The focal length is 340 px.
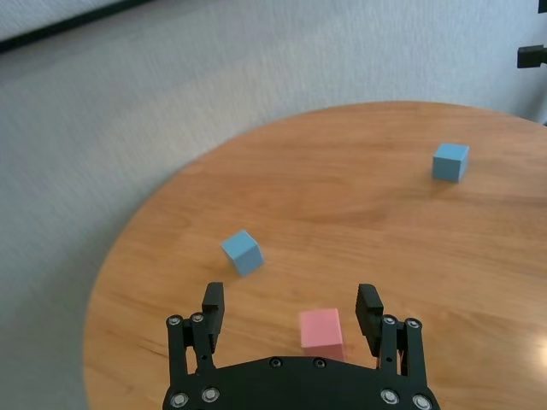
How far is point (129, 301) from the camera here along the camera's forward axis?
0.366m

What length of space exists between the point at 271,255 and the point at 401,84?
0.668 m

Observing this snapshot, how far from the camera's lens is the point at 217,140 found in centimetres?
59.5

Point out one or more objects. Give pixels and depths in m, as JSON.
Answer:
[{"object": "pink cube", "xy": [323, 330], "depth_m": 0.249}]

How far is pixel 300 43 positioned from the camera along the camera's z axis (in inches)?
24.23

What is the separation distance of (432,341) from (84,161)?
1.595 feet

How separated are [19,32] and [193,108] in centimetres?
23.8

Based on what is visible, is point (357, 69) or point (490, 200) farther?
point (357, 69)

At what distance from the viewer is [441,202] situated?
0.365 meters

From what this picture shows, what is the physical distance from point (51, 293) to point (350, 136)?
1.743 feet

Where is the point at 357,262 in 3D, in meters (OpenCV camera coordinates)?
(0.087, 0.054, 0.331)

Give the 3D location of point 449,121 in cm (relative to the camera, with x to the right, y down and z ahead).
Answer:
(25.9, -12.4, 47.7)

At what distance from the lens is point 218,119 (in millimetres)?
580

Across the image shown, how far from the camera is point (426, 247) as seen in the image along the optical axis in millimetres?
324

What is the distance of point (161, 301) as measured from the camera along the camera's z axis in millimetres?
354

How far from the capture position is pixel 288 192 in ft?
1.461

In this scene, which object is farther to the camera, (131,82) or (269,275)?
(131,82)

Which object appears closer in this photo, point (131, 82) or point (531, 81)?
point (131, 82)
